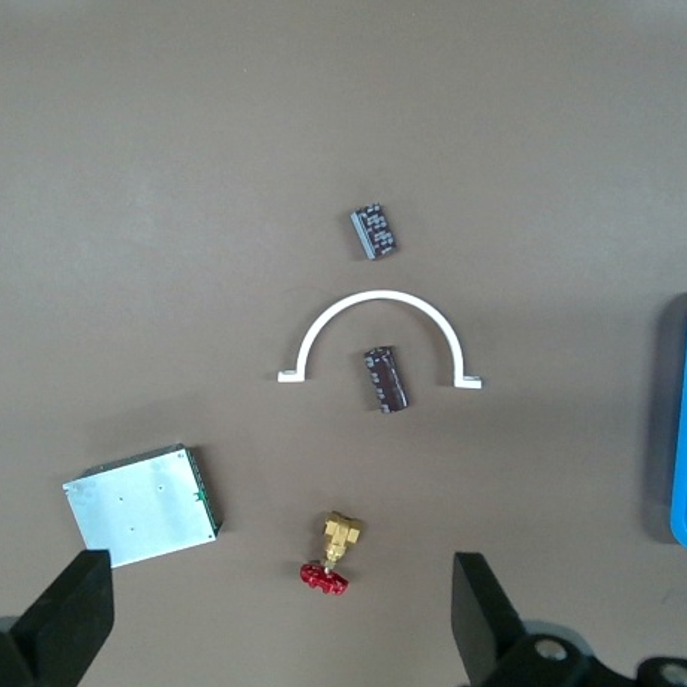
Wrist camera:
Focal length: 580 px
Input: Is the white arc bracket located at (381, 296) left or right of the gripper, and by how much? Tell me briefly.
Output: 7.0 cm right to line up with the white arc bracket located at (381, 296).
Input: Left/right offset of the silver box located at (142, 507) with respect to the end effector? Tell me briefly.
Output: About 16.5 cm left, I think.
